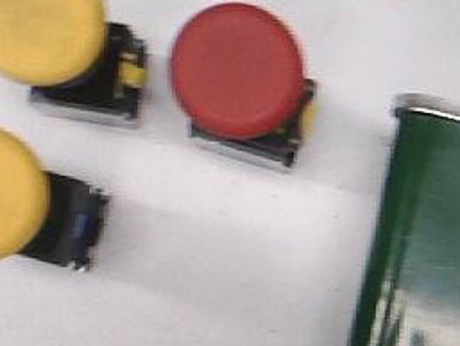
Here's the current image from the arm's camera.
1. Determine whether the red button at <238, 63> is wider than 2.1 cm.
yep
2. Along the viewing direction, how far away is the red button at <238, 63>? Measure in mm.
247
